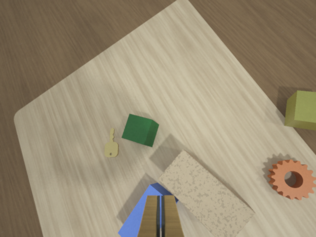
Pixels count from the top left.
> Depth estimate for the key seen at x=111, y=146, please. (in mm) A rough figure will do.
The z-distance from the camera to the key seen at x=111, y=146 is 305 millimetres.
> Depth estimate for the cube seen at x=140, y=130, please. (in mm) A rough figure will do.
The z-distance from the camera to the cube seen at x=140, y=130 is 263 millimetres.
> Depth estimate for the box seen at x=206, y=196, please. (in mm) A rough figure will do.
The z-distance from the camera to the box seen at x=206, y=196 is 199 millimetres.
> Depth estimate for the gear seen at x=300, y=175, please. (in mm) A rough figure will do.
The z-distance from the camera to the gear seen at x=300, y=175 is 216 millimetres.
